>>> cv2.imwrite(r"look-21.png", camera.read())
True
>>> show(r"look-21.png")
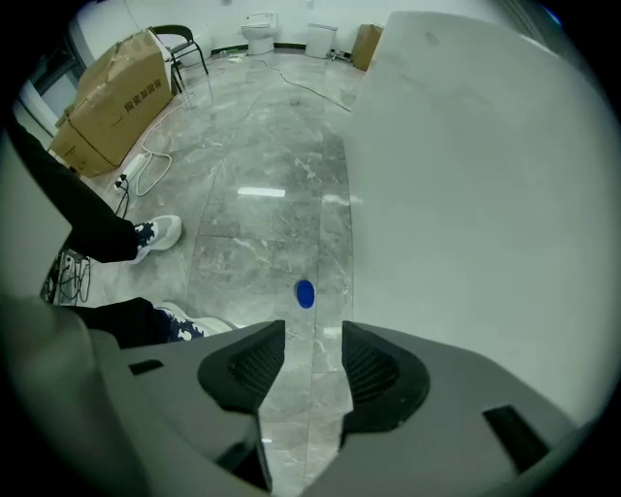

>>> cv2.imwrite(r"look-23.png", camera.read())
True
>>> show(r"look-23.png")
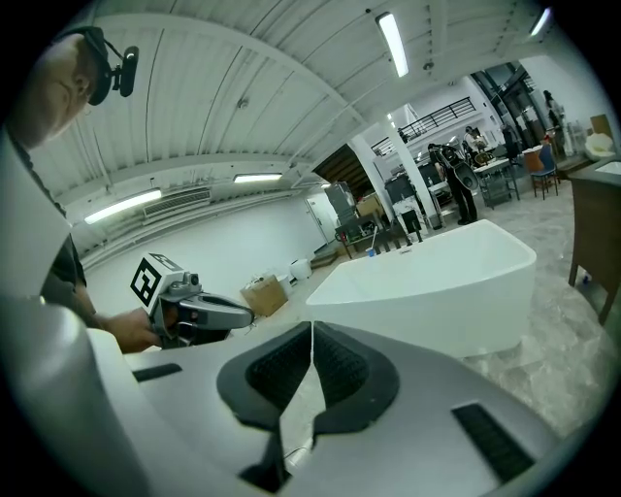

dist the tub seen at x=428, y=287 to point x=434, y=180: 3.095 metres
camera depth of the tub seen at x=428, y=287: 0.587 metres
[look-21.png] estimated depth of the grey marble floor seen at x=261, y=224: 0.444 metres
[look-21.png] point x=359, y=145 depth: 0.427 metres
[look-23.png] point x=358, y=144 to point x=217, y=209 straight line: 3.892 metres
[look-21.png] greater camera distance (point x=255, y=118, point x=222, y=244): point x=255, y=118
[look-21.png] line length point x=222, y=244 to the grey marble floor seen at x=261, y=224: 0.137 metres
